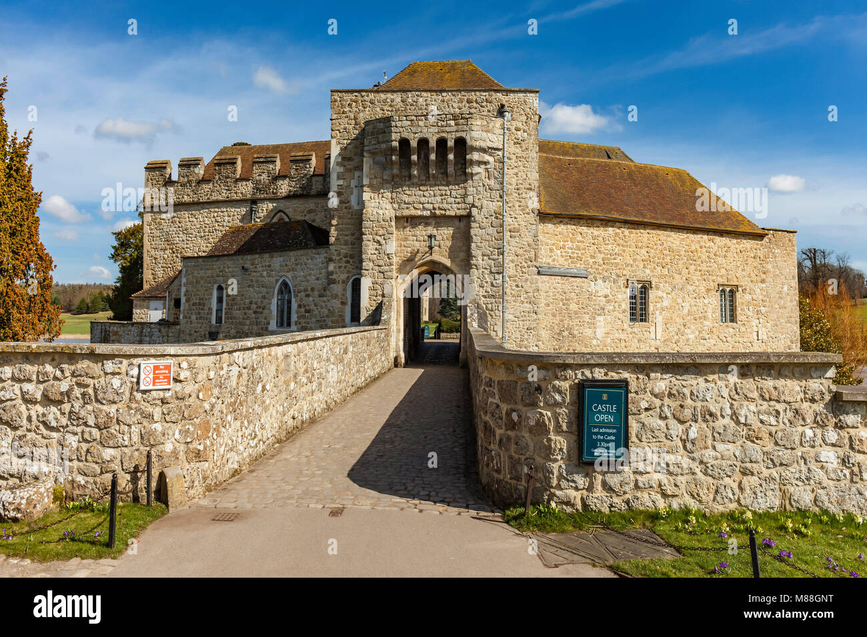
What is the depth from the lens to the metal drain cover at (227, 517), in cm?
514.5
